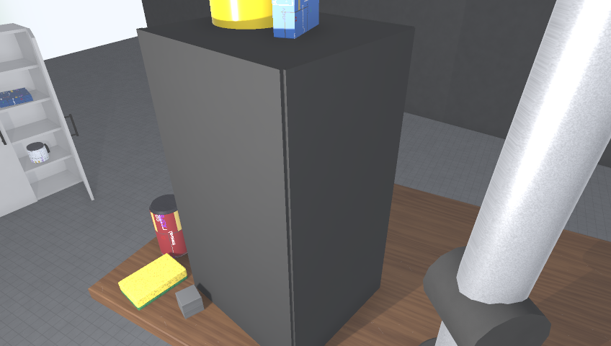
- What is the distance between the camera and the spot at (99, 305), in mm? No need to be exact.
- Measured from the camera, the spot at (99, 305) is 1557 mm away.
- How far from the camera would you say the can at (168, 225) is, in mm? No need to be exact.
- Seen from the camera, the can at (168, 225) lies at a depth of 759 mm.
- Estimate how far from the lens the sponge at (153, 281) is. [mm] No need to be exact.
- The camera is separated from the sponge at (153, 281) by 720 mm.
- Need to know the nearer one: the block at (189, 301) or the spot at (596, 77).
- In the comparison between the block at (189, 301) and the spot at (596, 77), the closer to the camera is the spot at (596, 77).
